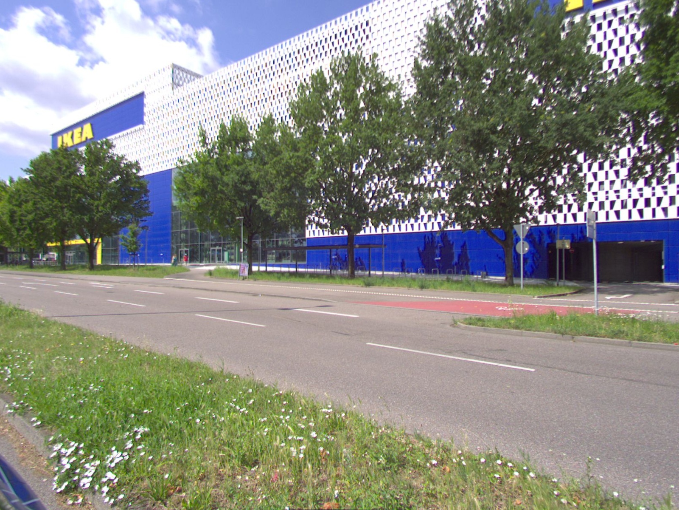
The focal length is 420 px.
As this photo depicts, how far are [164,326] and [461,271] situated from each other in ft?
111

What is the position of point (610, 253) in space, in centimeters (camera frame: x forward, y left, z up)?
(3993, -2523, 10)

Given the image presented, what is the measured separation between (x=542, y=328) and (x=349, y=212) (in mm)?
19691

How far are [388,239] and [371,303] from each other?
90.2 ft

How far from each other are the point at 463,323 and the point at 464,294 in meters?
9.66

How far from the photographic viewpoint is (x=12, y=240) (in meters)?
60.5

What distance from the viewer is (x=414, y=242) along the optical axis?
139 ft

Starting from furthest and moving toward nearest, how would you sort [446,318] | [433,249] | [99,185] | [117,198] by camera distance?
[117,198], [99,185], [433,249], [446,318]

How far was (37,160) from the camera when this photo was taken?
51.6 m

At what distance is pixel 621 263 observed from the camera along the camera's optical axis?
39368 mm

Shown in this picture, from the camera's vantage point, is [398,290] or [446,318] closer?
[446,318]

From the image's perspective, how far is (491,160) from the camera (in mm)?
20757

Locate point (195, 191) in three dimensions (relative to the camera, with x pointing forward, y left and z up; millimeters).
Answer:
(33311, 11459, 4903)

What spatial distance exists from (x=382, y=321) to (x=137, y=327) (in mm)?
6181

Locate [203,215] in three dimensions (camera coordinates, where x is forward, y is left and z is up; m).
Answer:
(33.89, 10.99, 3.05)

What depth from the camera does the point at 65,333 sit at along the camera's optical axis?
714 cm

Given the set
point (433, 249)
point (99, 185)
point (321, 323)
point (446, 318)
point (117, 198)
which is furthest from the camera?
point (117, 198)

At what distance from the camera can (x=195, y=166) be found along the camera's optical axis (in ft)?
123

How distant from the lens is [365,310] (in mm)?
14645

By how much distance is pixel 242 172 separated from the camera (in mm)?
33721

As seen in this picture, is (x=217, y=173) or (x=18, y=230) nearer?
(x=217, y=173)

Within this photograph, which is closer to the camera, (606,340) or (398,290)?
(606,340)

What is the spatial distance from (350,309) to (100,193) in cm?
4581
